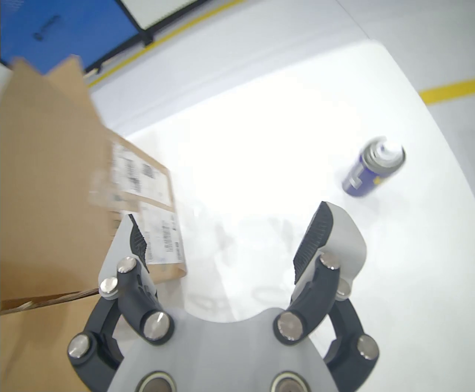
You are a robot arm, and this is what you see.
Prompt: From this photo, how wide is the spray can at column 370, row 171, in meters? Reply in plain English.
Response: The physical width of the spray can at column 370, row 171 comes out to 0.037 meters.

